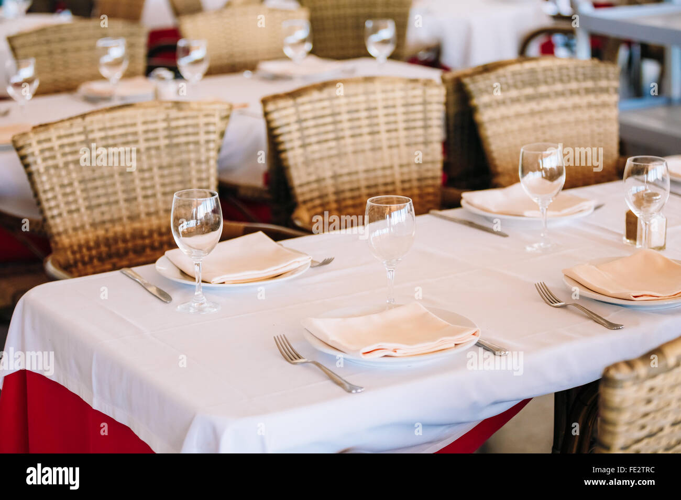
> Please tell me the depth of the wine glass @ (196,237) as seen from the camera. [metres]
1.94 m.
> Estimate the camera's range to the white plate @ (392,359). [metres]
1.74 m.
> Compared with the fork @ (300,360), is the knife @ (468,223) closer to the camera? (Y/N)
N.
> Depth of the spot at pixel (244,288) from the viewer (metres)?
2.03 m.
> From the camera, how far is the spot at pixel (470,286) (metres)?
2.03 m.
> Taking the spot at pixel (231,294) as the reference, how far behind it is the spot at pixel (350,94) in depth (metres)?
0.91 m.
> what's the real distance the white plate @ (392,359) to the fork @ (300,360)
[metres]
0.13 m.
